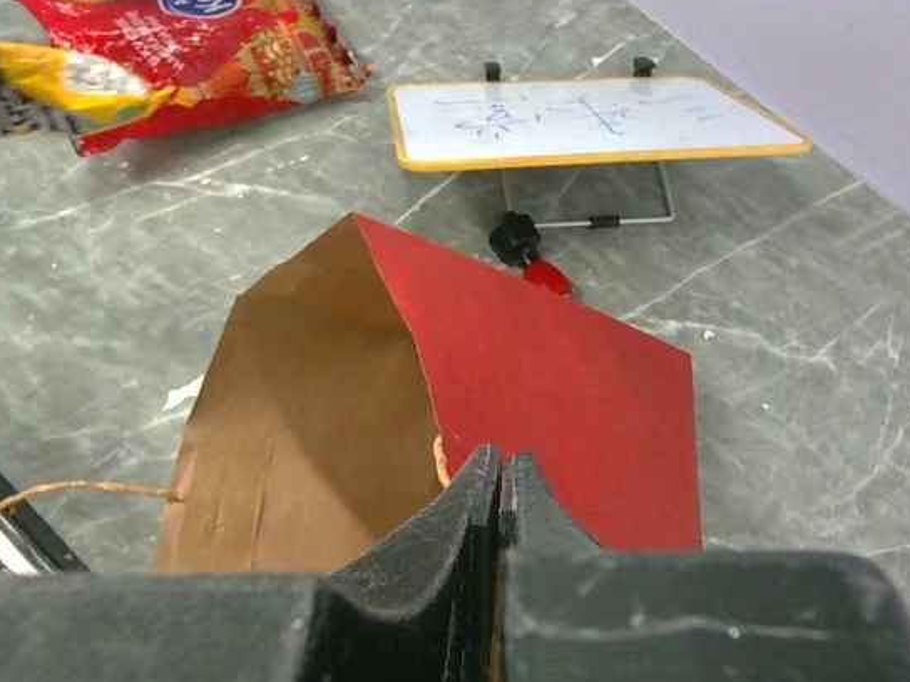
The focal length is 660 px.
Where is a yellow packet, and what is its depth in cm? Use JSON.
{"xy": [71, 92], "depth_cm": 35.6}
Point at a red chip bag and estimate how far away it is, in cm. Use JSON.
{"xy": [248, 50], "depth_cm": 52.7}
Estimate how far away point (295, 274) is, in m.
0.334
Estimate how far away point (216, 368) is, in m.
0.374
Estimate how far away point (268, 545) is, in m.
0.380
